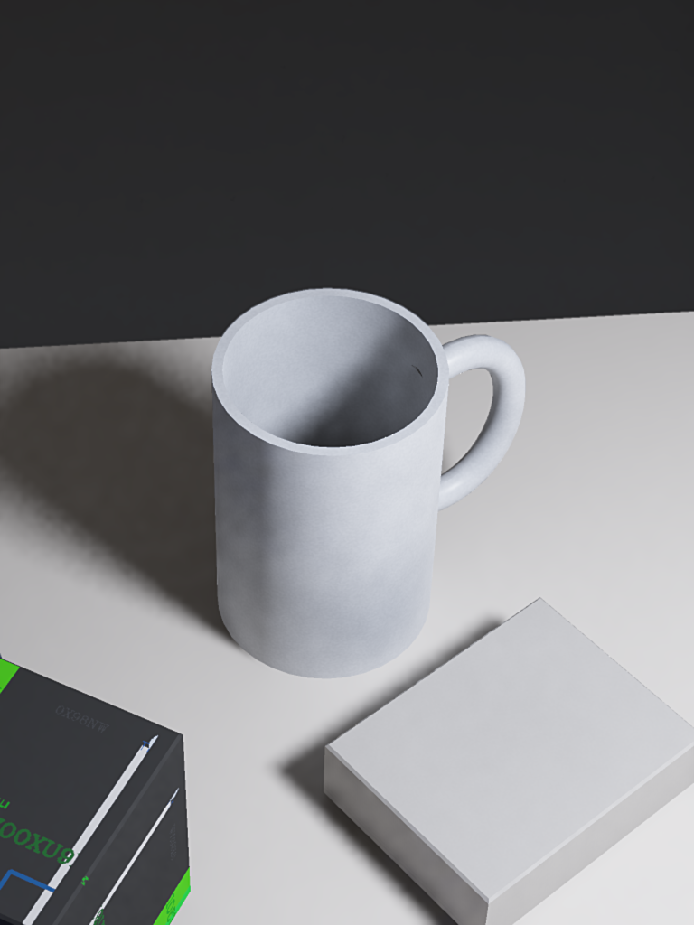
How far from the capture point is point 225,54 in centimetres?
193.4

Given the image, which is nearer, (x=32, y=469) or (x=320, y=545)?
(x=320, y=545)

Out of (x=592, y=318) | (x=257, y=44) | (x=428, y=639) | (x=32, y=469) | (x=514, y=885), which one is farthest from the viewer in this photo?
(x=257, y=44)

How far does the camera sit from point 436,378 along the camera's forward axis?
621mm

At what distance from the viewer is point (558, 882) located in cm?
61.1

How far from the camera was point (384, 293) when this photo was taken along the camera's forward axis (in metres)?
1.730

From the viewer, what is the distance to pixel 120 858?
54.3cm

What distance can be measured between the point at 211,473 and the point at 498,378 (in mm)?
113

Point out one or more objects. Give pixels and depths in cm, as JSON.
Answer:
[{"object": "mug", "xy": [340, 513], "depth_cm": 60.9}]

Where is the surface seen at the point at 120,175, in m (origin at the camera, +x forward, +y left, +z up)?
(1.819, 0.186, 0.236)

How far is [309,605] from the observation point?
25.13 inches

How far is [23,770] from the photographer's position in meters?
0.545

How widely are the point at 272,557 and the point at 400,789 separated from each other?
7.5cm

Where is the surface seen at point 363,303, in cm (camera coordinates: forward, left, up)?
(63.5, -0.5, 4.6)

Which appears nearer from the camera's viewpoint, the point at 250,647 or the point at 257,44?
the point at 250,647

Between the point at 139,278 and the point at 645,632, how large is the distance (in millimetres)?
1103

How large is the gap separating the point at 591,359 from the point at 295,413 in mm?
137

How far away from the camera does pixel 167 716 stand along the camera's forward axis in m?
0.652
